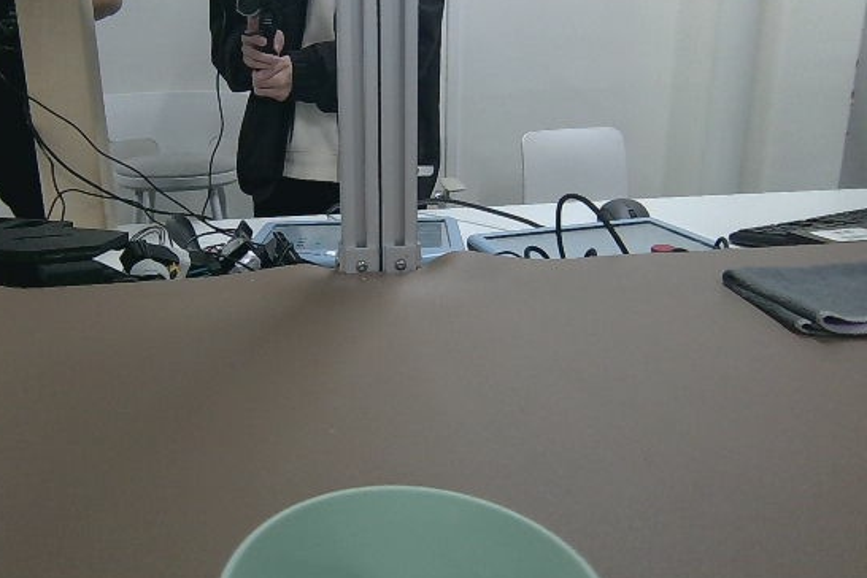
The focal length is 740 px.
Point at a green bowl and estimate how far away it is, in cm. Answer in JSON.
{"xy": [361, 562], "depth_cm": 21.6}
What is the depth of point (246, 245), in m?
0.903
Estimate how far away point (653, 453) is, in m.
0.349
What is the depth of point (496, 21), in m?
2.497
